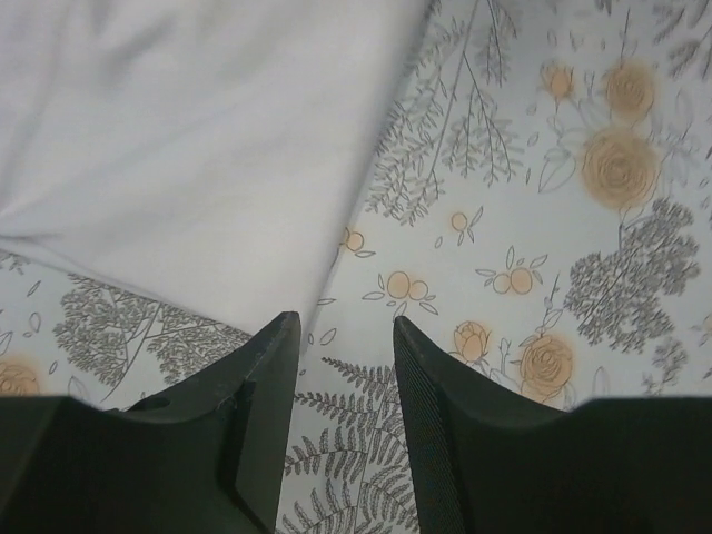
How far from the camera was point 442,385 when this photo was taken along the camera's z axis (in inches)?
3.36

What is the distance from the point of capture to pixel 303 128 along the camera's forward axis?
208 millimetres

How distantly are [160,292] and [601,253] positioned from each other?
21.4cm

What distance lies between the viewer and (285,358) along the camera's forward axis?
0.395 ft

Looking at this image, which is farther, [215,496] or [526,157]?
[526,157]

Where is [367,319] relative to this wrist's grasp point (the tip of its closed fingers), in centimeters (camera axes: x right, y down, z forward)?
(1.1, 0.5, 5.6)

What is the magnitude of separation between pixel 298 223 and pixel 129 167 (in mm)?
82

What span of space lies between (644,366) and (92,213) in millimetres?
276

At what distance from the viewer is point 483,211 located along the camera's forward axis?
21.3 centimetres

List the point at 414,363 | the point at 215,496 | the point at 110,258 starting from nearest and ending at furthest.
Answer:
the point at 215,496, the point at 414,363, the point at 110,258

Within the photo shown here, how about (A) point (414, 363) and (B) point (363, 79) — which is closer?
(A) point (414, 363)

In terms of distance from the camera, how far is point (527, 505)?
46 millimetres

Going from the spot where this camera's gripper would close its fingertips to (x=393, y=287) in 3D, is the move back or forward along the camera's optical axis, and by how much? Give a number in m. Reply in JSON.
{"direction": "forward", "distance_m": 0.058}

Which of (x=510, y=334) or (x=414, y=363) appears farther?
(x=510, y=334)

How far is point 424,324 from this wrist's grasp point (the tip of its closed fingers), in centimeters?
7.0

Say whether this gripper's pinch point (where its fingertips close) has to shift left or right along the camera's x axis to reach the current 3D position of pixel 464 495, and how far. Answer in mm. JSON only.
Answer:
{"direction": "right", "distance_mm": 18}

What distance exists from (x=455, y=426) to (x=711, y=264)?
0.767 ft

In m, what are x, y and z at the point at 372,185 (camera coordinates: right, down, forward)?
(0.012, -0.041, 0.209)

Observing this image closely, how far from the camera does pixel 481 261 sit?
0.21 meters

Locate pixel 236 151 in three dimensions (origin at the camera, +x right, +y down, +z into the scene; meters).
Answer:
(-0.052, -0.056, 0.205)

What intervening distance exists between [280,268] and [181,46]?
0.382 ft

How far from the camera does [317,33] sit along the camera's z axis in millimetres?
211

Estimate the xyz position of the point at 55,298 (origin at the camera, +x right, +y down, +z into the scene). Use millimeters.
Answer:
(-132, 13, 196)

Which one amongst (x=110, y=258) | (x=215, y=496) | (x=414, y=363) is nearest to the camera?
(x=215, y=496)

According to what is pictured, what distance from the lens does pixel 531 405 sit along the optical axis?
0.08m

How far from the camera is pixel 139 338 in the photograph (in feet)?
0.65

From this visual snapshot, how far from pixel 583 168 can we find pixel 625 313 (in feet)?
0.25
